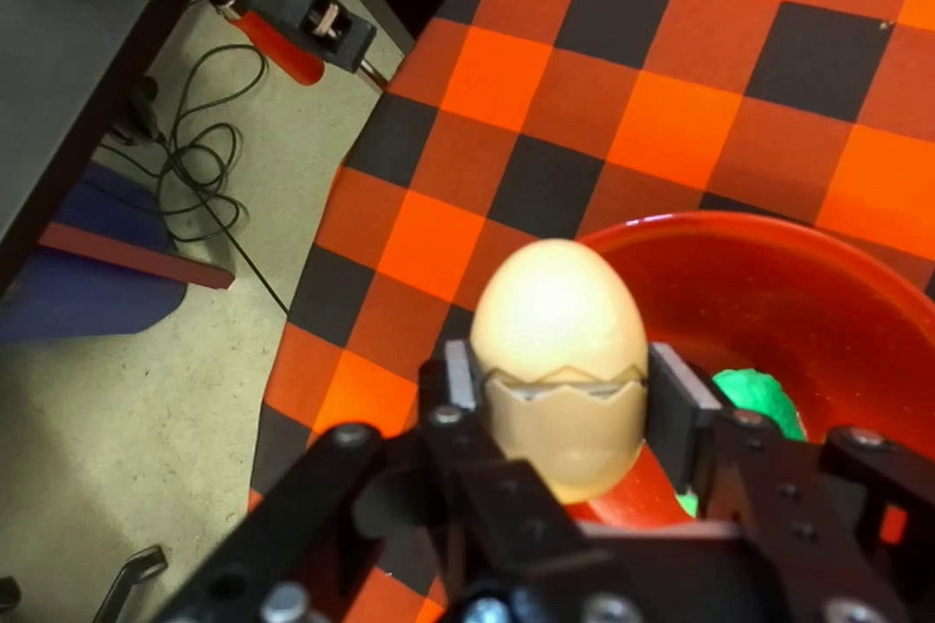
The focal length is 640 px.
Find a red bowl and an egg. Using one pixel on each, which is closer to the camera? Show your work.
Red bowl: at (769, 299), depth ≈ 22.4 cm
Egg: at (557, 327), depth ≈ 14.8 cm
Compare the depths: 14.8 < 22.4
Answer: egg
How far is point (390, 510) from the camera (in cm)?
11.6
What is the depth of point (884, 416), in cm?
20.7
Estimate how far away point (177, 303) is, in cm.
131.1
